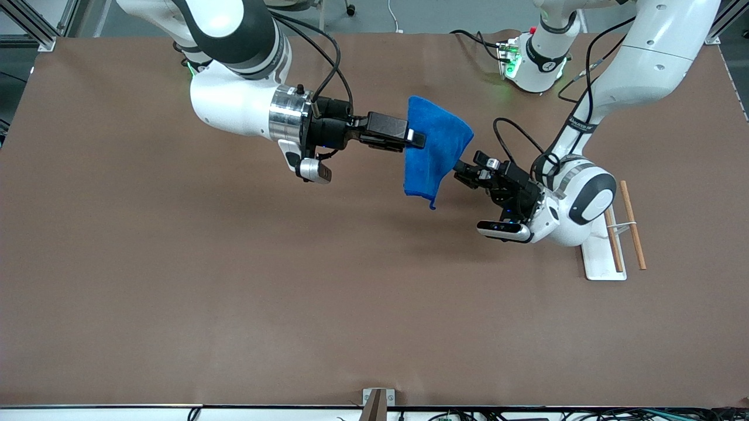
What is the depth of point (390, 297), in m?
1.060
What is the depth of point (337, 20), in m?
2.505
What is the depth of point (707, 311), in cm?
102.3
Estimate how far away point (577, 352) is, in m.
0.995
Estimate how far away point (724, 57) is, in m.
1.332
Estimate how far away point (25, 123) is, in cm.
127.5
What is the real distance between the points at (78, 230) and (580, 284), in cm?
146.4
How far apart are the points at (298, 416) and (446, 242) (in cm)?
60.5
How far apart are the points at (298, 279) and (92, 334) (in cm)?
57.3
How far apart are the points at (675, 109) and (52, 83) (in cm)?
212.7
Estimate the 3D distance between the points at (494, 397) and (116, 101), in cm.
149.7
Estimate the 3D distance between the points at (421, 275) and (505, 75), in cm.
75.1
